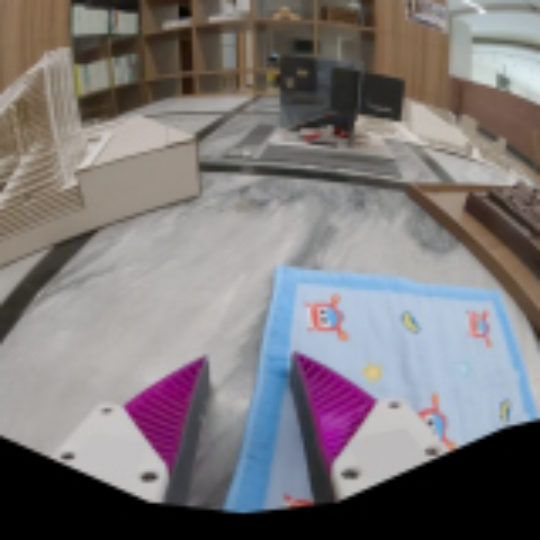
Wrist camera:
The scene depth at the spot at 241,258 is 31 cm.
The scene depth at the spot at 204,102 is 124 cm.
The scene depth at the spot at 291,99 is 66 cm.
The scene depth at the spot at 72,423 is 15 cm.
The scene depth at the spot at 413,366 is 20 cm.
